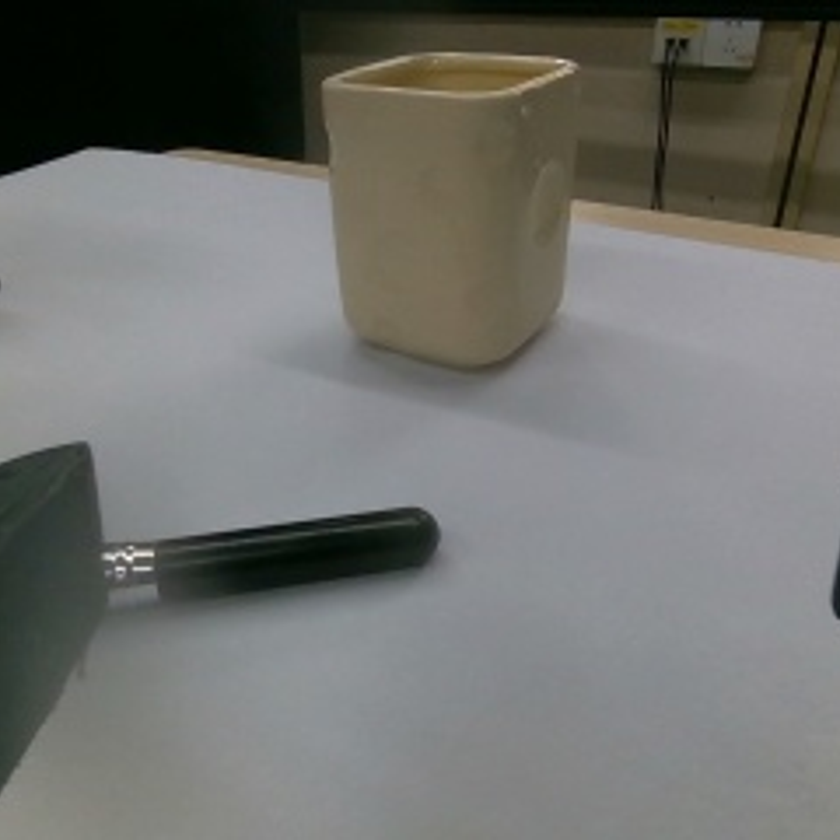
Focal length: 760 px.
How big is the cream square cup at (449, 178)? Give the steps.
Physical size ≈ 13.5 cm
Edges: (449, 54), (449, 362)
Apparent size = 362 − 54 = 308 px
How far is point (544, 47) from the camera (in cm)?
143.9
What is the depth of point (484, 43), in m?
1.489
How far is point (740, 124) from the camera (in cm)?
135.3
